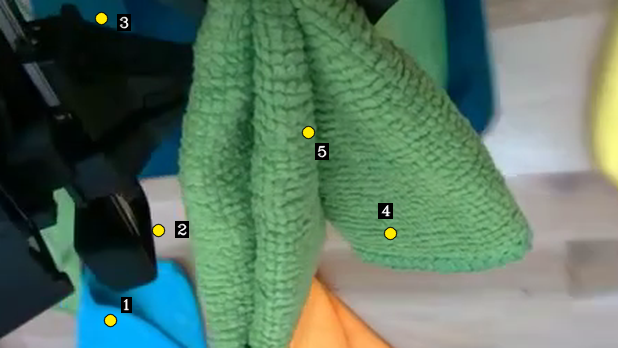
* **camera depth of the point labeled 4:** 0.092 meters.
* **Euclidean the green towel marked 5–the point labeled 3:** 0.303 meters.
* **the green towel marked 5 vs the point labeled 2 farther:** The point labeled 2.
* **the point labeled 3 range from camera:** 0.318 meters.
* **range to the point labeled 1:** 0.414 meters.
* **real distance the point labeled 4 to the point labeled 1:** 0.391 meters.
